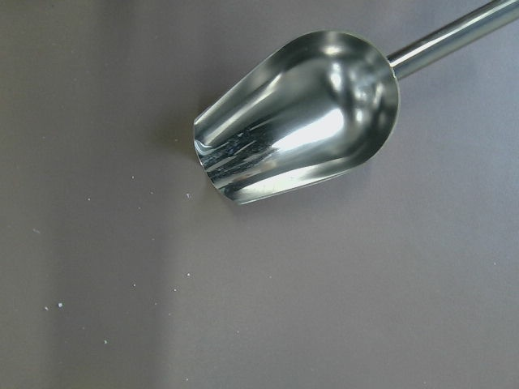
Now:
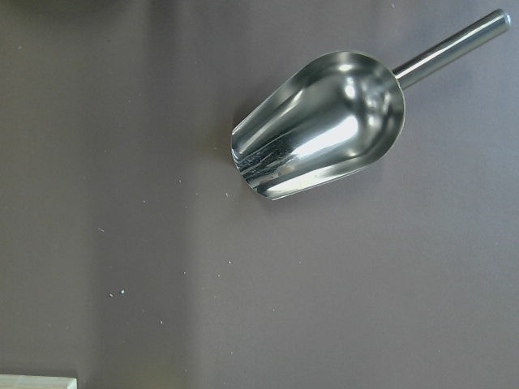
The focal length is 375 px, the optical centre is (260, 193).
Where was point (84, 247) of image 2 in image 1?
[15, 251]
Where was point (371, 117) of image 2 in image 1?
[359, 111]
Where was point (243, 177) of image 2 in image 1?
[208, 175]
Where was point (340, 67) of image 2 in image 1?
[325, 50]
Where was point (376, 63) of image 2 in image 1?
[368, 47]
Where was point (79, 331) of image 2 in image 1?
[6, 349]
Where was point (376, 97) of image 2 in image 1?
[366, 88]
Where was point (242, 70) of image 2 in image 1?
[211, 50]
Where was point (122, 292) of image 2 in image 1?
[60, 305]
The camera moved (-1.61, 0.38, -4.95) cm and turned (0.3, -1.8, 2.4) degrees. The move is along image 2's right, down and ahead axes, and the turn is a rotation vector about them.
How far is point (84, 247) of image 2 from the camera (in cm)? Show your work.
Match in image 1: (15, 251)
Lens distortion: small
With the camera's turn undone = (15, 251) rotated by (-0.3, 1.8, -2.4) degrees = (34, 262)
Parallax in x = 34 - 84 = -50 px
Pixels from centre = 34 - 260 = -226 px
Depth = (focal length * move right - pixels from centre * move ahead) / parallax = (375 * (-1.61) - (-226) * (-4.95)) / (-50) = (-603.75 - 1118.7) / (-50) = -1722.45 / (-50) = 34.4 cm
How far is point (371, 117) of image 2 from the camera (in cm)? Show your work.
Match in image 1: (359, 111)
Lens distortion: small
With the camera's turn undone = (359, 111) rotated by (-0.3, 1.8, -2.4) degrees = (368, 108)
Parallax in y = 108 - 117 = -9 px, too small to triangulate
Depth by eye ~ 31.3 cm
